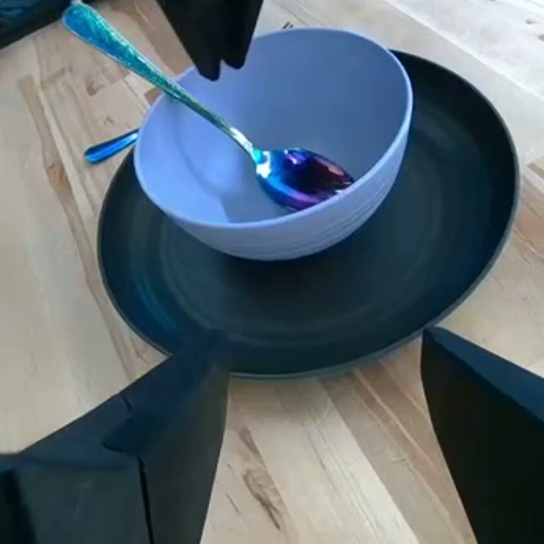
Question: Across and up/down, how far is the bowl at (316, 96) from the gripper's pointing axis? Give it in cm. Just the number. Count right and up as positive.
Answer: [0.9, 4.1]

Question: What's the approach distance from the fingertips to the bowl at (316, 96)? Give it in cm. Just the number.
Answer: 24.2

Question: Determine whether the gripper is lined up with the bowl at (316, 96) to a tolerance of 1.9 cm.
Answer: no

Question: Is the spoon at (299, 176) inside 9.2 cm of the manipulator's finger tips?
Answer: no

